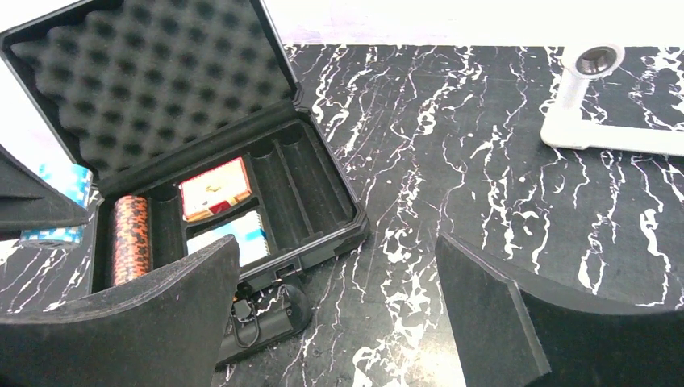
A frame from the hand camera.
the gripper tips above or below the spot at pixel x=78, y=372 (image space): above
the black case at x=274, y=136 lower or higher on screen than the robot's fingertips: higher
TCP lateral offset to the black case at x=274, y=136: 0.090 metres to the left
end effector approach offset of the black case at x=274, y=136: 0.300 metres
